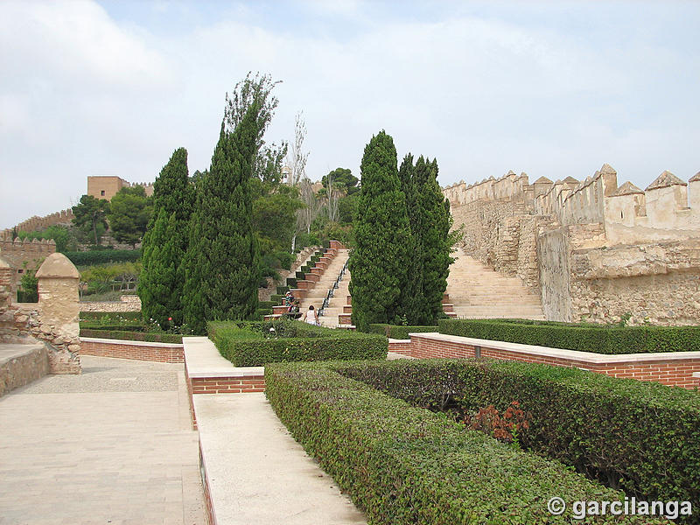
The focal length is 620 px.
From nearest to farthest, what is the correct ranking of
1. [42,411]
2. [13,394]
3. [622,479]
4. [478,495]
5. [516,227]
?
[478,495]
[622,479]
[42,411]
[13,394]
[516,227]

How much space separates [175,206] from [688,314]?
1375 cm

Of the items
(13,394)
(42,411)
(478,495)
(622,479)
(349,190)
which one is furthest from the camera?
(349,190)

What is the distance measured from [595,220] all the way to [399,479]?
13977 mm

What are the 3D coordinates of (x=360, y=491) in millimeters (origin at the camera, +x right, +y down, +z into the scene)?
(52, 1191, 3250)

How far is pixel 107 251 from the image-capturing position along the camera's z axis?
47656 millimetres

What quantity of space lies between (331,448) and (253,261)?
13450 mm

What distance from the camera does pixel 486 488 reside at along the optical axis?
8.06ft

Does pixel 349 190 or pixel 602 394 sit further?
pixel 349 190

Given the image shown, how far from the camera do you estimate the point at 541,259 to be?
20.1 metres

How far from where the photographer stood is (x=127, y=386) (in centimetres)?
1210

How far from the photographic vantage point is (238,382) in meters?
7.37

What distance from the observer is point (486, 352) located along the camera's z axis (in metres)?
11.1

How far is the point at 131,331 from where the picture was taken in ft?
59.5

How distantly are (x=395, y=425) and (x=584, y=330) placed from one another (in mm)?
6930

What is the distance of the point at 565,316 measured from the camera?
1614 centimetres

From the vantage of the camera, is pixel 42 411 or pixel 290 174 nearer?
pixel 42 411

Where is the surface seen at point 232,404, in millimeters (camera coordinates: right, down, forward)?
(-1229, 1485, 6523)

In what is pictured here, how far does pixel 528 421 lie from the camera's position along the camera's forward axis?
5.47m

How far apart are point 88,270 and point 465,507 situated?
1638 inches

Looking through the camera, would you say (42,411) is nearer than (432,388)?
No

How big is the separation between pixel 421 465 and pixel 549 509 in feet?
2.06

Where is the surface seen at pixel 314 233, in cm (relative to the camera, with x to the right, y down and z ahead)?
(-239, -197, 4206)
